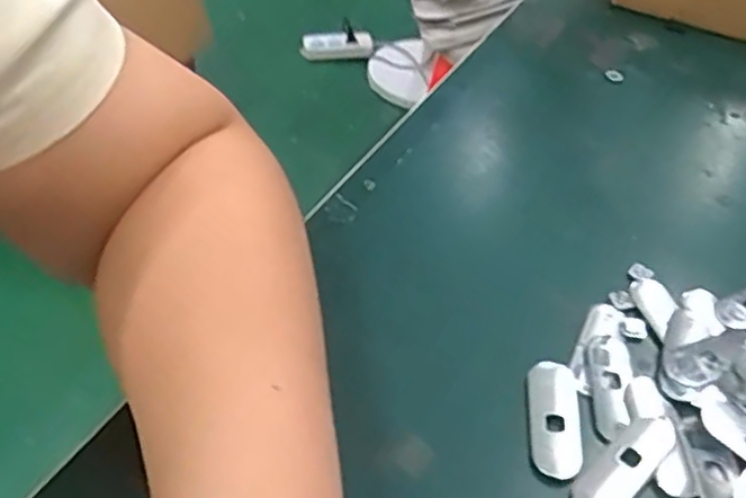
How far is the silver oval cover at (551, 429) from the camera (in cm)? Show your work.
Edge pixels: (551, 361), (557, 481)
True size ≈ 4.6 cm
Size in the image = sqrt((557 - 551)^2 + (481 - 361)^2) = 120 px
Focal length ≈ 740 px
Distance = focal length * true size / size in the image = 740 * 4.6 / 120 = 28.4 cm
